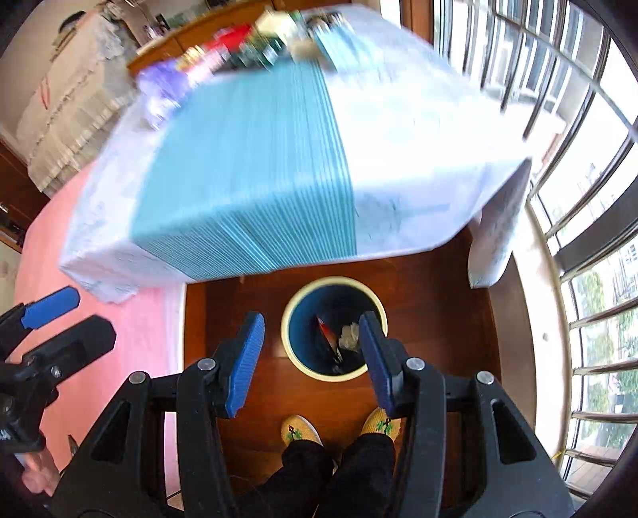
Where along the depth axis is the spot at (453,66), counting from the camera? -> Its depth is about 21.9 centimeters.
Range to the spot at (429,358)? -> Depth: 64.9 centimeters.
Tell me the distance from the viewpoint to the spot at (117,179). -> Estimated at 26.9 centimeters.
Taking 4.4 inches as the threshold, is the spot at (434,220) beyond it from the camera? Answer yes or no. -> Yes.
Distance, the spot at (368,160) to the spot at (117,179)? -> Roughly 34.8 centimeters.
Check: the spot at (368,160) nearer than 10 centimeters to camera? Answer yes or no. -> No.
